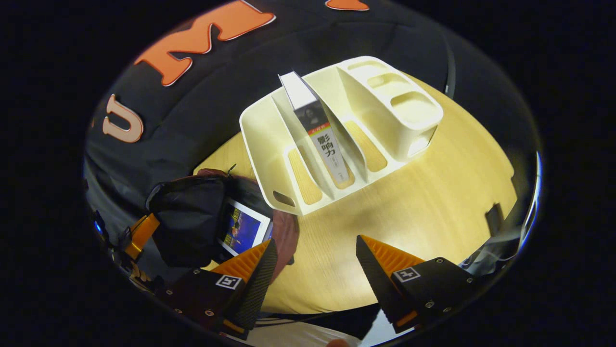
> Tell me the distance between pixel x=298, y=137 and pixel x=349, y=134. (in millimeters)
211 millimeters
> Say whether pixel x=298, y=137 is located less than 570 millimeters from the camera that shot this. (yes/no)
yes
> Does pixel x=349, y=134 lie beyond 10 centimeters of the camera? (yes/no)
yes
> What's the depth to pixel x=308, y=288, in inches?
11.1 inches
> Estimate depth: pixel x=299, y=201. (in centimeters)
37.0 centimeters
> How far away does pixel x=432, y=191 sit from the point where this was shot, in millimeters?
259 millimeters
